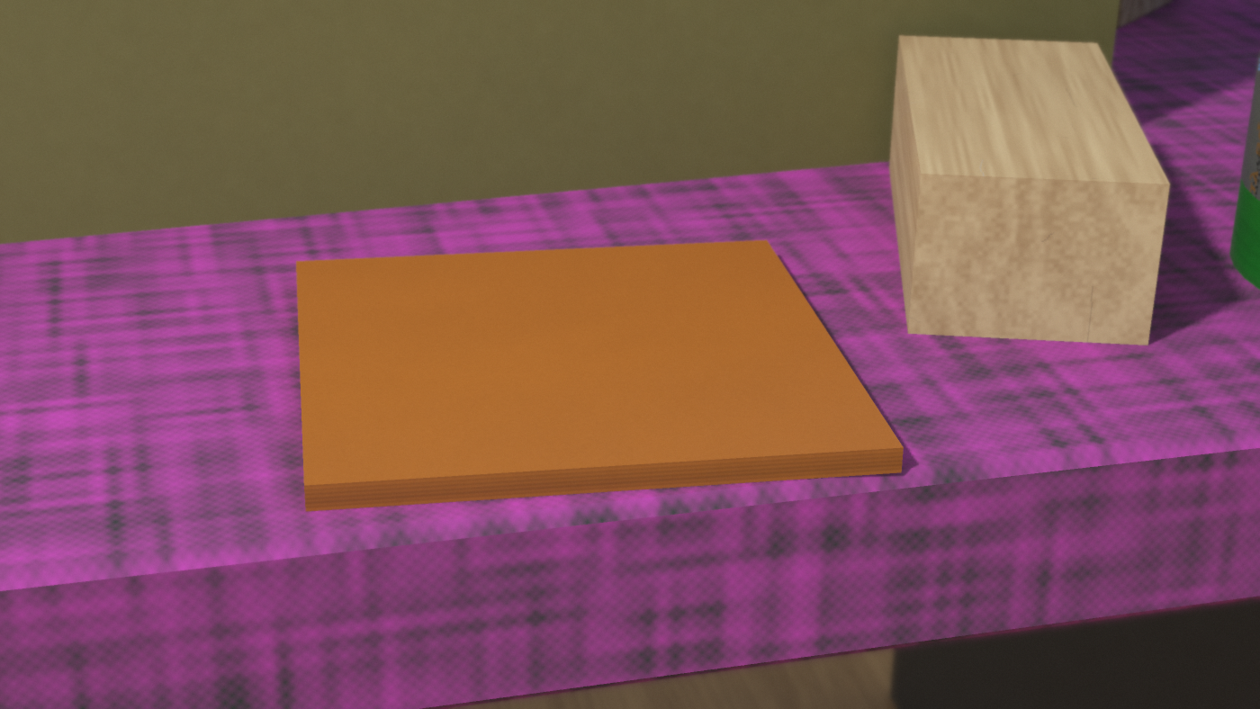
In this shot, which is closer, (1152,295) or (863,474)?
(863,474)

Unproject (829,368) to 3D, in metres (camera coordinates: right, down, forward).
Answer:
(0.030, 0.002, 0.297)

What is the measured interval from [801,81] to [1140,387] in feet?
0.374

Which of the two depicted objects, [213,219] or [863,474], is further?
[213,219]

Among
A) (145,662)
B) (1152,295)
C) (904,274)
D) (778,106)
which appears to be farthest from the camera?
(778,106)

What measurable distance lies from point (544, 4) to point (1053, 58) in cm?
9.8

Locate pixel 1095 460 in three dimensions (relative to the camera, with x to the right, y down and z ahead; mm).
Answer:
(68, 15, 282)

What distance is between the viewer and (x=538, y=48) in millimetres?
368

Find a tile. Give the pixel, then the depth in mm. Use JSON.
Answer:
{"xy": [571, 376], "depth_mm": 293}

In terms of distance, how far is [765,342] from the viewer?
0.306 m

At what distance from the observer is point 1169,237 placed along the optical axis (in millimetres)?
364

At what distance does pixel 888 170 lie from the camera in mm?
397

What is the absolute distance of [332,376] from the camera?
29.1 cm

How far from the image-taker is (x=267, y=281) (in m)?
0.336

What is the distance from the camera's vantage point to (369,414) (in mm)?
280

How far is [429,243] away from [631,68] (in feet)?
0.180

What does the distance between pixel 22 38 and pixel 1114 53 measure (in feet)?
0.883

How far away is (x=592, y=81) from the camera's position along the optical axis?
14.73 inches
